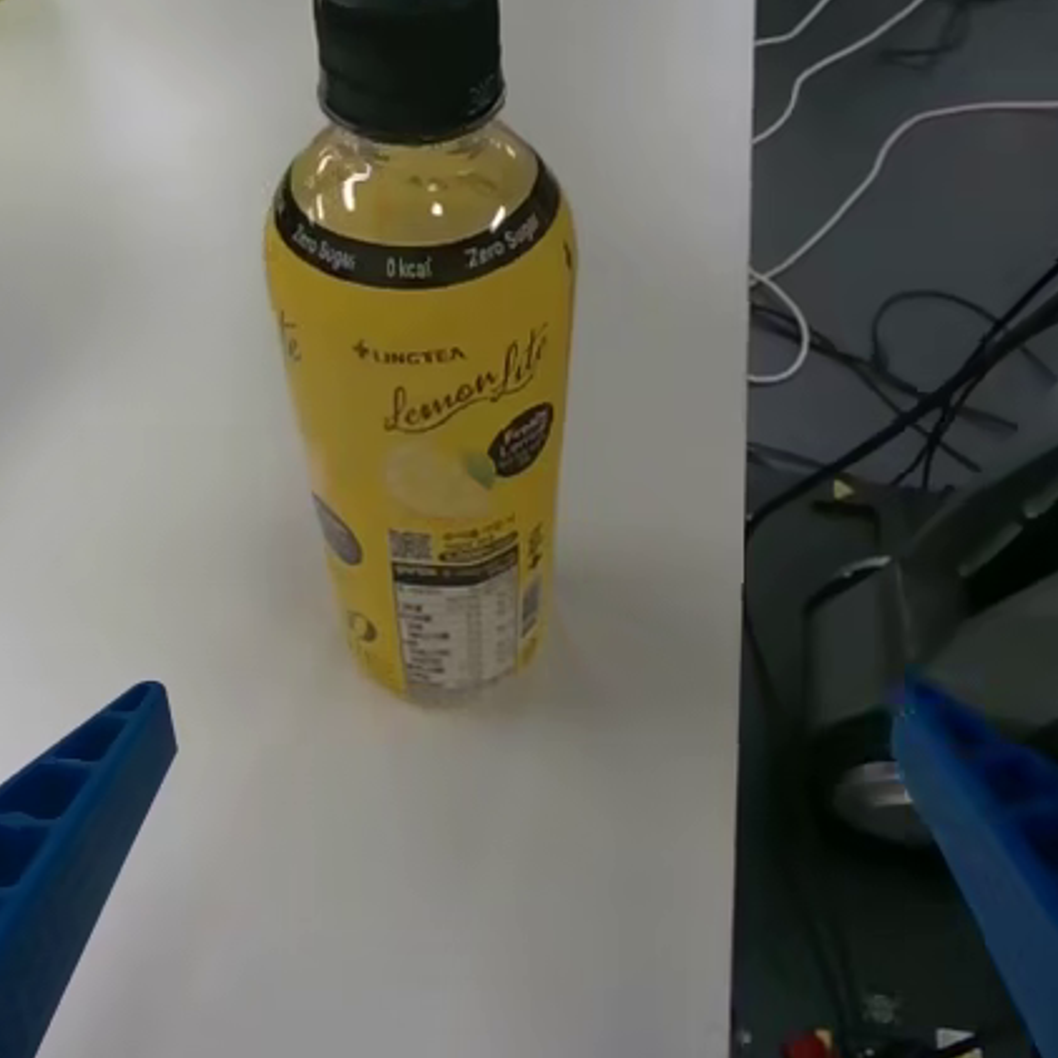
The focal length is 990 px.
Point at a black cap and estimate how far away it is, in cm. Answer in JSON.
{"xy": [405, 33], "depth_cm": 15.1}
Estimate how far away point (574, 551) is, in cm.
33.4
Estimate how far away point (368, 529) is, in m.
0.228
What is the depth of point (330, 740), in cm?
28.7
